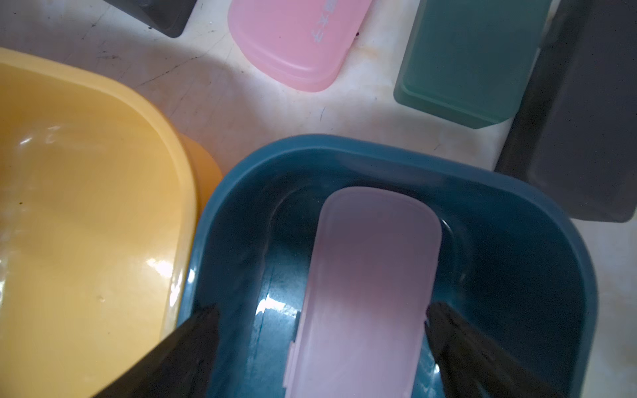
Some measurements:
Question: Is the pale pink case seen at [372, 275] or the blue tub seen at [517, 241] located farther from the gripper's fingertips?
Answer: blue tub

Question: Is the straight-line separation between the yellow tub seen at [86, 224] and the gripper's fingertips at most 5 inches?
Answer: no

